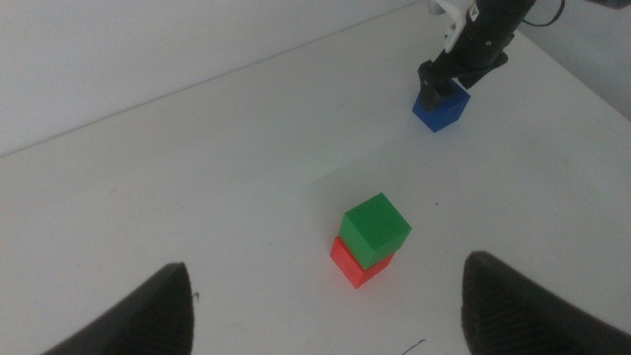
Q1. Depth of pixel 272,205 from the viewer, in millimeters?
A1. 587

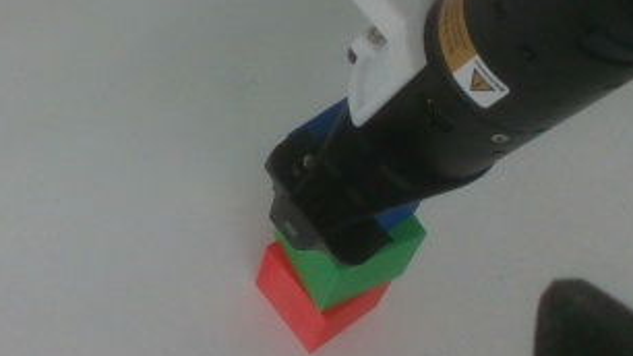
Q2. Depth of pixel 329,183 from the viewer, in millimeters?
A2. 383

